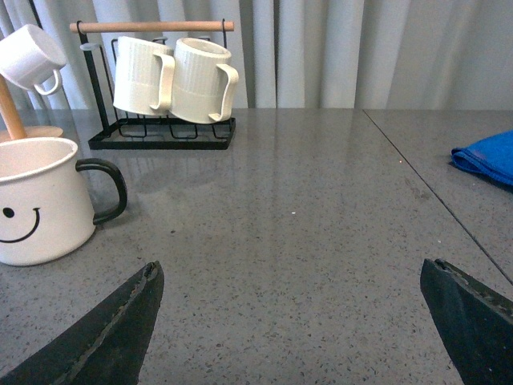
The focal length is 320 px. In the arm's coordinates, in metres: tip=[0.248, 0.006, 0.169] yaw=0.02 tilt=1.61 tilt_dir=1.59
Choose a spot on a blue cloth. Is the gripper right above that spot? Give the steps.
Blue cloth: pixel (487, 156)
Spot straight below the gripper: below the image
Error right in the image ~ 0.281 m
Error up in the image ~ 0.303 m
Image right, in the arm's axes = (cos(yaw), sin(yaw)) = (cos(0.02), sin(0.02)) = (1.000, 0.020)
Image up, in the arm's axes = (-sin(yaw), cos(yaw)) = (-0.020, 1.000)
Move = error right * image right + error up * image up = 0.281 * (1.000, 0.020) + 0.303 * (-0.020, 1.000) = (0.275, 0.309) m
Goal = tip + move = (0.248, 0.006) + (0.275, 0.309) = (0.523, 0.315) m
Distance to move = sqrt(0.275**2 + 0.309**2) = 0.414 m
Lined up (within 0.02 m)? 0.414 >= 0.02, so no
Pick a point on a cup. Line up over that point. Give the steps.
Cup: pixel (40, 201)
Spot straight below the gripper: below the image
Error right in the image ~ -0.178 m
Error up in the image ~ 0.136 m
Image right, in the arm's axes = (cos(yaw), sin(yaw)) = (cos(0.02), sin(0.02)) = (1.000, 0.020)
Image up, in the arm's axes = (-sin(yaw), cos(yaw)) = (-0.020, 1.000)
Move = error right * image right + error up * image up = -0.178 * (1.000, 0.020) + 0.136 * (-0.020, 1.000) = (-0.181, 0.132) m
Goal = tip + move = (0.248, 0.006) + (-0.181, 0.132) = (0.067, 0.138) m
Distance to move = sqrt((-0.181)**2 + 0.132**2) = 0.224 m
Lined up to begin with (within 0.02 m)? 0.224 >= 0.02, so no
